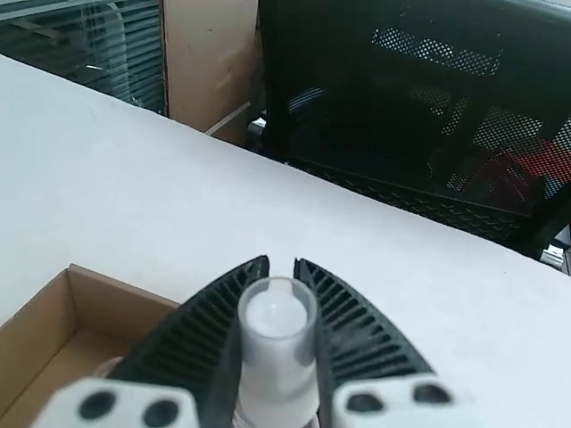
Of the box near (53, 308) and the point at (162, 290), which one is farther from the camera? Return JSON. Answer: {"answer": "point at (162, 290)"}
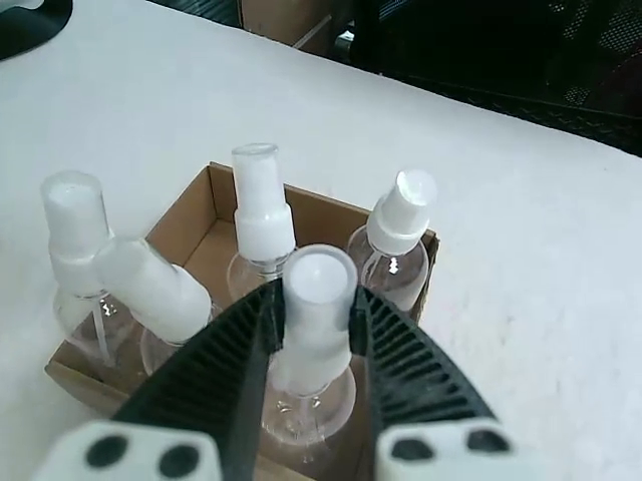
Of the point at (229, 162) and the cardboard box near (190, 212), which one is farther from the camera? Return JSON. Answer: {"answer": "point at (229, 162)"}
